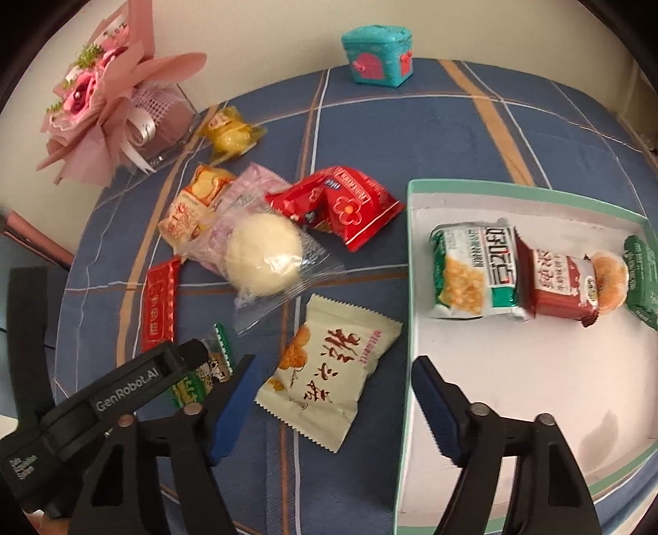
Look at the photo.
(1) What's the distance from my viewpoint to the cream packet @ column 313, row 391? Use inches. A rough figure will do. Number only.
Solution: 6
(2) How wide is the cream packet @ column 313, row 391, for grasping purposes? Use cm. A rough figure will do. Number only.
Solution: 5
